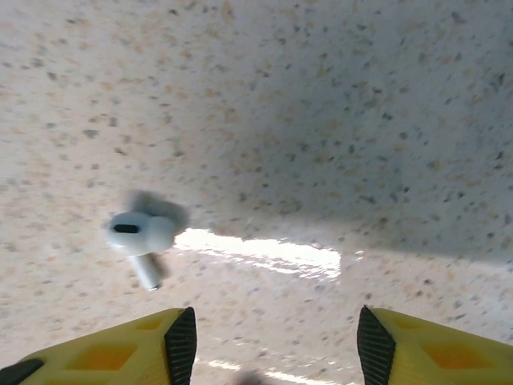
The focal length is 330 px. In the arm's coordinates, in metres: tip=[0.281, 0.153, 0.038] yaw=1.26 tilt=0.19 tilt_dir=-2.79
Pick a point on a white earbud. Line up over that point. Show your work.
White earbud: pixel (137, 234)
Going straight down, the gripper lands at: (284, 271)
Error right in the image ≈ -0.050 m
Error up in the image ≈ 0.015 m
Image right, in the arm's axes = (cos(yaw), sin(yaw)) = (cos(1.26), sin(1.26)) = (0.306, 0.952)
Image up, in the arm's axes = (-sin(yaw), cos(yaw)) = (-0.952, 0.306)
Move = error right × image right + error up × image up = -0.050 × (0.306, 0.952) + 0.015 × (-0.952, 0.306) = (-0.030, -0.043) m
New position = tip + move = (0.281, 0.153) + (-0.030, -0.043) = (0.251, 0.110) m
Length of the move = √((-0.030)² + (-0.043)²) = 0.052 m
Lined up before the move (within 0.02 m)? 0.052 ≥ 0.02, so no
